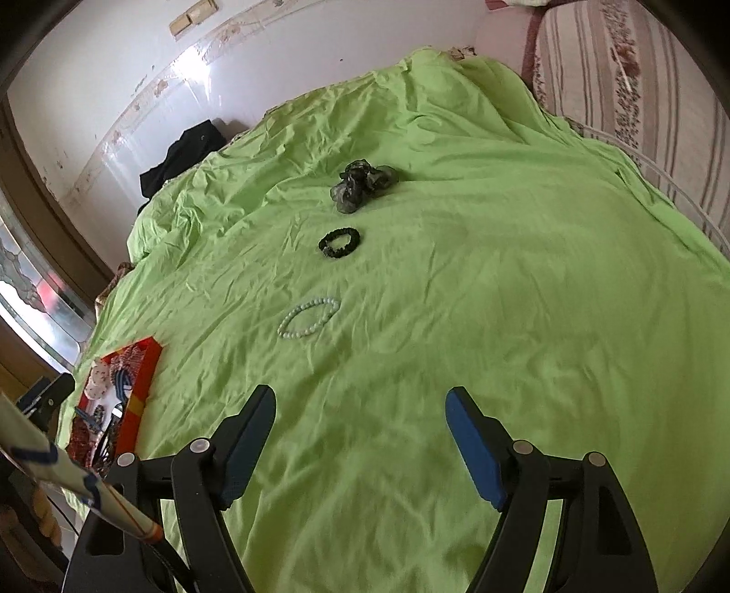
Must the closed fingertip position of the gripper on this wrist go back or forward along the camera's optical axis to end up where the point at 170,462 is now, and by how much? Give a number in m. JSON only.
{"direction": "back", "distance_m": 0.067}

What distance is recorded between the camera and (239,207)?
0.542m

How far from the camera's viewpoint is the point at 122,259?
40.77 inches

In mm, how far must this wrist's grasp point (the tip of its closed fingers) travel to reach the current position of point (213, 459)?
78

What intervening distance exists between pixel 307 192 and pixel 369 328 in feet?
1.140

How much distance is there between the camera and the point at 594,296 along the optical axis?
0.568 feet

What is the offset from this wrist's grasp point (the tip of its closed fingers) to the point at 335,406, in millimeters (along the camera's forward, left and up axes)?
(86, 21, -37)

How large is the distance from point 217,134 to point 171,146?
205mm

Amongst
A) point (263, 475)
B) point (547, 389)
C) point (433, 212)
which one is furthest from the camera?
point (433, 212)

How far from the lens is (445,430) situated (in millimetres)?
169

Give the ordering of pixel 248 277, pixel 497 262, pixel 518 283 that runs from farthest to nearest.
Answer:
1. pixel 248 277
2. pixel 497 262
3. pixel 518 283

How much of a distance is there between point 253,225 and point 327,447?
448 millimetres

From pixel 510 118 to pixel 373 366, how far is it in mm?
468

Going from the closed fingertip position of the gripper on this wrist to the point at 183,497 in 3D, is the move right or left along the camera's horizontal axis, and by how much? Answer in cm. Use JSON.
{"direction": "left", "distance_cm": 4.4}

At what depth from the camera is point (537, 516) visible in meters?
0.042

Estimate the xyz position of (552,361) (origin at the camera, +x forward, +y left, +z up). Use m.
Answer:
(0.165, -0.138, -0.034)

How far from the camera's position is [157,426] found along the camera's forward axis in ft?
0.895

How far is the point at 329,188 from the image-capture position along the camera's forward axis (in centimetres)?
46.8

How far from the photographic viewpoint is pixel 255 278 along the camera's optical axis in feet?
1.269

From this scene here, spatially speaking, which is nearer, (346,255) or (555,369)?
(555,369)

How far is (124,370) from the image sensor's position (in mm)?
326

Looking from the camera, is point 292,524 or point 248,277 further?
point 248,277

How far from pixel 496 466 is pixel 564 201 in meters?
0.317

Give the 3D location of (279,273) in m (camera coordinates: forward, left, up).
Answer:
(0.368, 0.109, 0.055)

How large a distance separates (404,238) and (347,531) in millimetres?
294

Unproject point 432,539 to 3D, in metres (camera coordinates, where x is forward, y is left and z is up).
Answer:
(0.122, -0.043, -0.134)

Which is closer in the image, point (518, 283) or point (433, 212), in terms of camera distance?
point (518, 283)
